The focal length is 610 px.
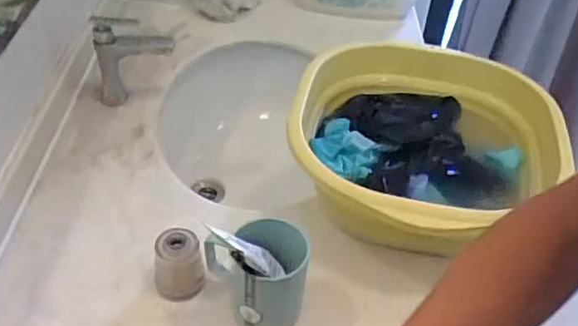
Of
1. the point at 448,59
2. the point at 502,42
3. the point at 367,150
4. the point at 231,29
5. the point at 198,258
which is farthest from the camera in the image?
the point at 502,42

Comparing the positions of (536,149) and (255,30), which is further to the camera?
(255,30)

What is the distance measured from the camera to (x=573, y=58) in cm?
143.5

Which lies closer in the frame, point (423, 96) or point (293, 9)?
point (423, 96)

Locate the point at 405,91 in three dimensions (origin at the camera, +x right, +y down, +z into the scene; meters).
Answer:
(0.170, -0.103, 0.881)

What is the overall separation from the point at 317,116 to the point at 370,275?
270 mm

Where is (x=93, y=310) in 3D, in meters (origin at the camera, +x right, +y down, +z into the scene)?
(-0.208, 0.157, 0.643)

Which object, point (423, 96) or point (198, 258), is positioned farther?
point (423, 96)

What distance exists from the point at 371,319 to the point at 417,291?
0.256 ft

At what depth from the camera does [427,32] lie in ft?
4.599

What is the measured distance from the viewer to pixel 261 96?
108.3 cm

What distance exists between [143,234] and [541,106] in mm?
545

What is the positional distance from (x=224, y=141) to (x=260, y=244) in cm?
47.2

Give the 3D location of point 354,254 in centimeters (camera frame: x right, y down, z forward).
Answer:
(8.0, 11.1, 73.9)

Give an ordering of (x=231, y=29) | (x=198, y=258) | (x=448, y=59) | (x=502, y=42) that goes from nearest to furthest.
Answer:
(x=198, y=258)
(x=448, y=59)
(x=231, y=29)
(x=502, y=42)

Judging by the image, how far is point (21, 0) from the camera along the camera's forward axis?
117.8 cm

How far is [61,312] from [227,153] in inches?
19.49

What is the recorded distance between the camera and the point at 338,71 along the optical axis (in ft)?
2.756

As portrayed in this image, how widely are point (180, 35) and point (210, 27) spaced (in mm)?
64

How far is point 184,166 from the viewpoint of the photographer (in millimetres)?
1062

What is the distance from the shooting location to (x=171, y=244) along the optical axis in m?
0.644

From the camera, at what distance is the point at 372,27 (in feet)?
3.988

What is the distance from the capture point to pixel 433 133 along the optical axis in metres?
0.797
